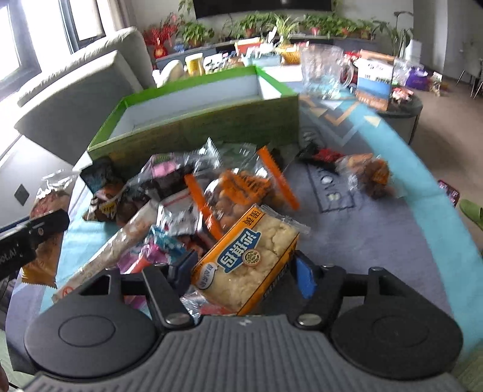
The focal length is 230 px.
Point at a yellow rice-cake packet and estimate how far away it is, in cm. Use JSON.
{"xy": [251, 256], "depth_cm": 11.8}
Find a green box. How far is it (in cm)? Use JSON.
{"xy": [211, 127], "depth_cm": 24.9}
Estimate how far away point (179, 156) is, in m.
0.218
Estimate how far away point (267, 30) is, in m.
1.924
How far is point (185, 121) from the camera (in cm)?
23.7
